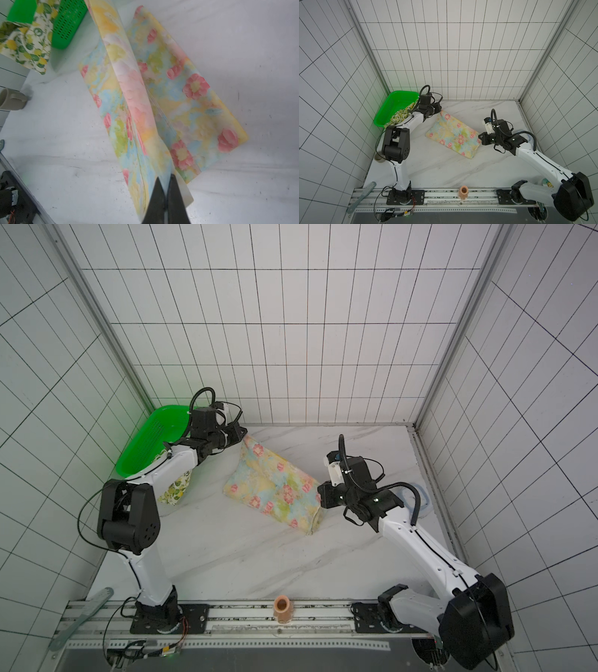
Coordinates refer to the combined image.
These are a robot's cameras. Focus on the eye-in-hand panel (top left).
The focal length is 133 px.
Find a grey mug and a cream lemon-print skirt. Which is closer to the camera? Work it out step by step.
Grey mug: pixel (10, 100), depth ≈ 42.3 cm
Cream lemon-print skirt: pixel (22, 44), depth ≈ 35.1 cm
Depths: 35.1 < 42.3
Closer: cream lemon-print skirt
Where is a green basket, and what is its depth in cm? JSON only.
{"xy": [67, 19], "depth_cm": 41.3}
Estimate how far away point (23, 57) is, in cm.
36.7
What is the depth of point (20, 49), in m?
0.358
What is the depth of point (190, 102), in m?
0.248
